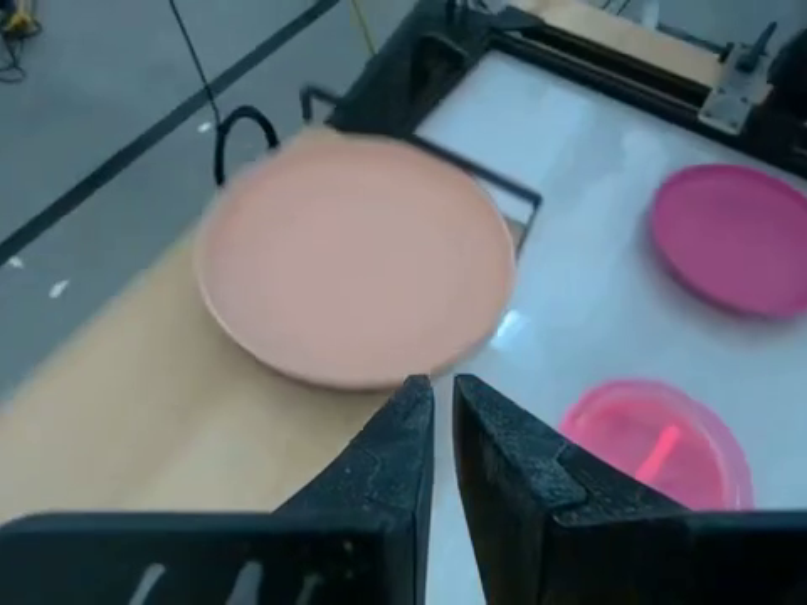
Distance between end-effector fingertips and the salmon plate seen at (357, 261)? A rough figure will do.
approximately 28 cm

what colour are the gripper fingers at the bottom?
The gripper fingers are black.

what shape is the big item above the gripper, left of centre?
It's round, like a plate or shallow dish.

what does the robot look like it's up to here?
It looks like it's handling or sorting tableware on a table, though the exact goal isn't clear.

